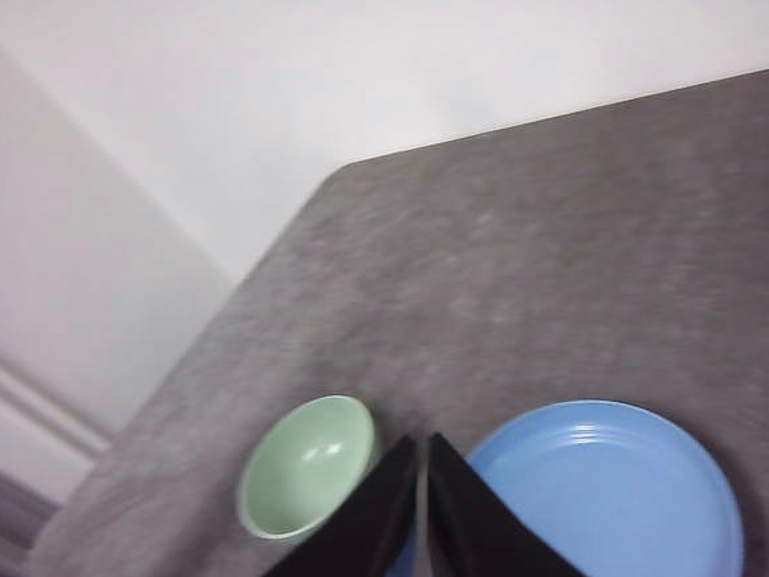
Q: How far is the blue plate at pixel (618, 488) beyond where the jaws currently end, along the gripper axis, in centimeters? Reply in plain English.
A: The axial distance from the jaws to the blue plate at pixel (618, 488) is 23.1cm.
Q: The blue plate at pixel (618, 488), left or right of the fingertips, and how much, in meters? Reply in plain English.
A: The arm's lateral step to align the jaws with the blue plate at pixel (618, 488) is 0.135m right.
